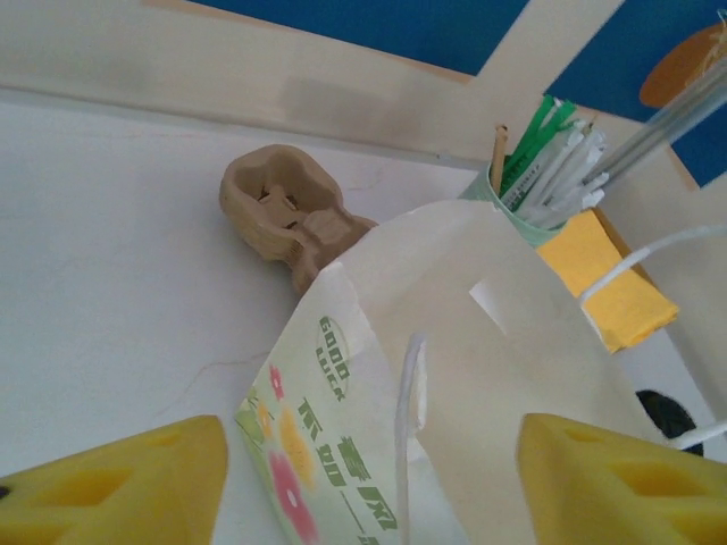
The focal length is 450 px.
Is the gap between the camera and pixel (116, 349) smaller than 19cm? (Y/N)
Answer: N
What is the depth value of pixel (477, 80) (cm)? Use a full sentence.
Answer: Pixel (477, 80) has a depth from the camera of 61.3cm.
Do you think pixel (200, 69) or pixel (471, 162) is closer to the camera? Use a full sentence.
Answer: Of pixel (200, 69) and pixel (471, 162), nearest the camera position is pixel (200, 69).
Checking: how far is pixel (700, 485) from my camera right now (cm)? Use a full sentence.
Answer: Pixel (700, 485) has a depth from the camera of 6.3cm.
how far pixel (200, 69) from pixel (700, 485)
In cm, please. Use a full sentence.
Answer: The straight-line distance between pixel (200, 69) and pixel (700, 485) is 56.9cm.
Depth estimate for pixel (690, 486), please. In cm, please. Use a full sentence.
Answer: The camera sees pixel (690, 486) at a depth of 6.5cm.
How far apart are pixel (690, 486) and pixel (471, 162) in real space, point to point (cm)? Use a full sentence.
Answer: Measured point to point, pixel (690, 486) and pixel (471, 162) are 73.6cm apart.
What's the distance from my viewpoint to pixel (549, 523) (cm)? Use a full sentence.
Answer: The z-distance from the camera to pixel (549, 523) is 8.0cm.
